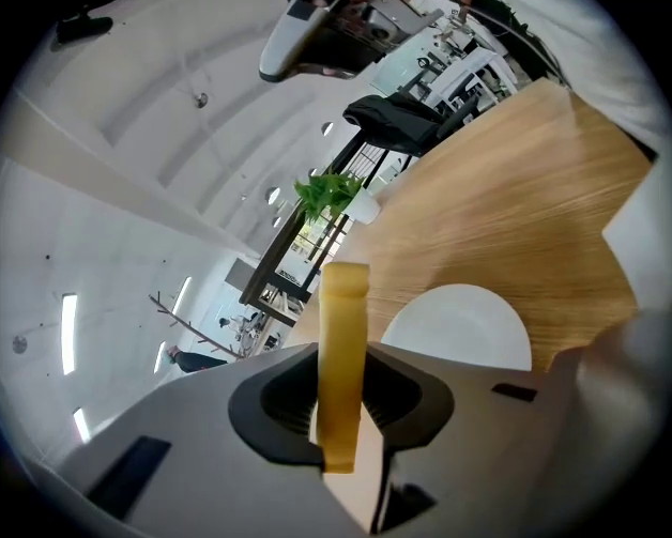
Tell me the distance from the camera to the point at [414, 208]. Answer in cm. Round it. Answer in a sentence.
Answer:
The point at [414, 208] appears at a camera distance of 33 cm.
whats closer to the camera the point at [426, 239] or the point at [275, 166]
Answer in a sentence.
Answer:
In the comparison between the point at [426, 239] and the point at [275, 166], the closer to the camera is the point at [426, 239].
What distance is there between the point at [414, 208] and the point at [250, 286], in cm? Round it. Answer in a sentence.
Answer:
Taking depth into account, the point at [414, 208] and the point at [250, 286] are 74 cm apart.
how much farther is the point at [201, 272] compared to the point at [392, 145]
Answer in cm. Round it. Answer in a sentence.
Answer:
The distance from the camera to the point at [201, 272] exceeds that to the point at [392, 145] by 356 cm.
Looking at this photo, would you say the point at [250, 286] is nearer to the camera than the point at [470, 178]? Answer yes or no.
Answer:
No.
